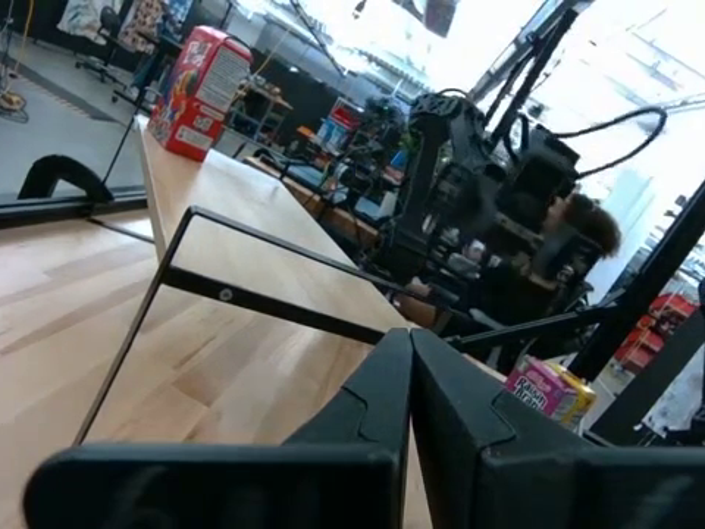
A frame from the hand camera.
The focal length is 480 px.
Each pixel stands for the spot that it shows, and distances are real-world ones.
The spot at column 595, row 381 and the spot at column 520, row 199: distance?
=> It comes to 0.42 metres.
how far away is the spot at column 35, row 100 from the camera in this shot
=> The spot at column 35, row 100 sits about 3.93 metres away.
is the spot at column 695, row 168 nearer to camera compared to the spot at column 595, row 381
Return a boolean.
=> false
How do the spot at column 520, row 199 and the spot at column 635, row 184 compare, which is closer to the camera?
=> The spot at column 520, row 199 is in front.
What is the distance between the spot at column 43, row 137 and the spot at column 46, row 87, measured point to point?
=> ~1.29 metres
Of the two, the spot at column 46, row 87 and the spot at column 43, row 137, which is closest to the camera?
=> Pretty sure it's the spot at column 43, row 137.
